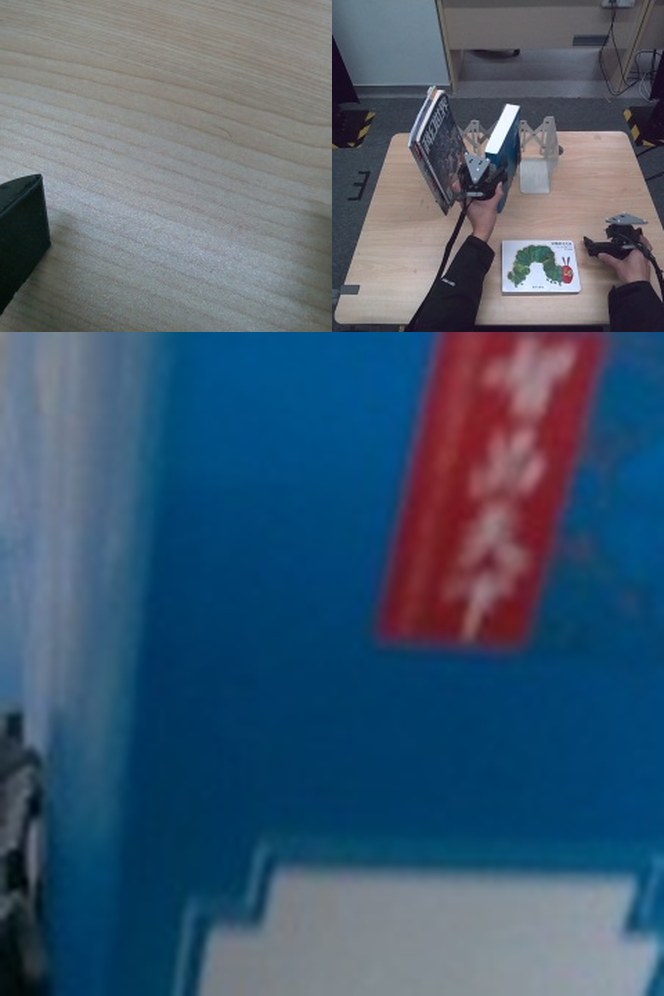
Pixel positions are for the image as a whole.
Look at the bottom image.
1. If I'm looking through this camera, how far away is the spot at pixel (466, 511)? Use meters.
approx. 0.053 meters
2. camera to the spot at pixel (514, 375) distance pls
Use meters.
approx. 0.051 meters
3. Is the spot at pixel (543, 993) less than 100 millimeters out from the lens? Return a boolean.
true
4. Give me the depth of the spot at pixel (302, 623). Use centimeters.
approx. 5.3 centimeters
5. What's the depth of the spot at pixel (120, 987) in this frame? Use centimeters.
approx. 6.0 centimeters
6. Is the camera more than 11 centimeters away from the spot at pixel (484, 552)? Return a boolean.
false
